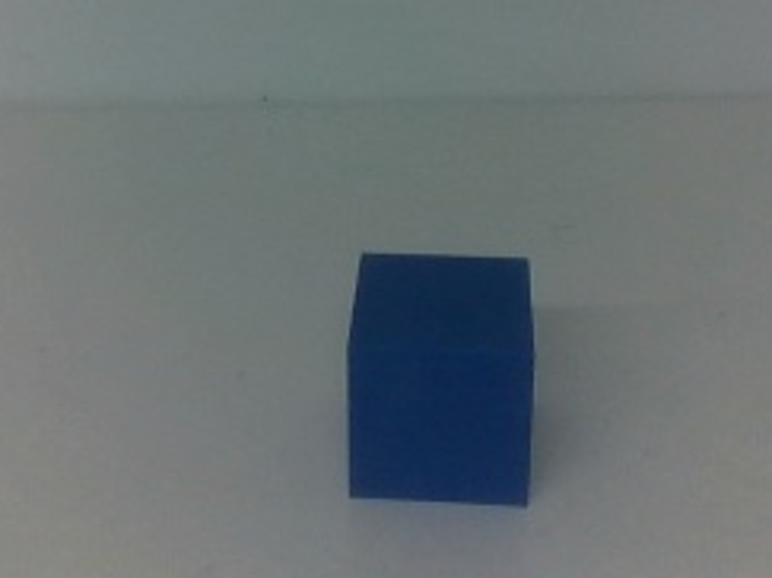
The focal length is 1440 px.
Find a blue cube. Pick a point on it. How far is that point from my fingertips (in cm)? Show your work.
Where the fingertips would meet: at (380, 457), depth: about 11.9 cm
Blue cube: at (443, 306), depth: about 40.0 cm
Ahead = object depth - fingertip depth = 40.0 - 11.9 = 28.1 cm
Right of the fingertips: about 2.7 cm
Down from the fingertips: about 3.1 cm
Straight-line distance = sqrt(ahead^2 + right^2 + down^2) = sqrt(28.1^2 + 2.7^2 + 3.1^2) = 28.4 cm
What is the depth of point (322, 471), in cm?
41.9
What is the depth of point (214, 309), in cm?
49.7
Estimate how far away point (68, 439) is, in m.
0.433
